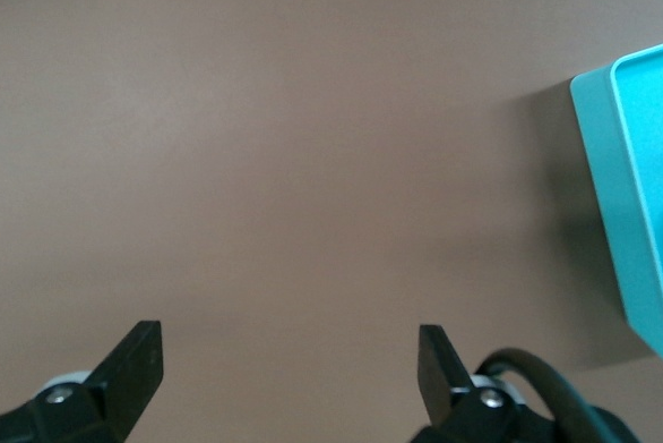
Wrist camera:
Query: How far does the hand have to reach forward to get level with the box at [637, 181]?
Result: Estimated 22.9 cm.
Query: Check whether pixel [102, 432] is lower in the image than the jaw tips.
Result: Yes.
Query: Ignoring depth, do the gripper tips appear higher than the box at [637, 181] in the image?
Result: No.
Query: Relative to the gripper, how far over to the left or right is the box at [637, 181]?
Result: 29.7 cm right, more or less.
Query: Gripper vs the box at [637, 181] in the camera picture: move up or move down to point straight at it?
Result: Shift up, then it points at the box at [637, 181].
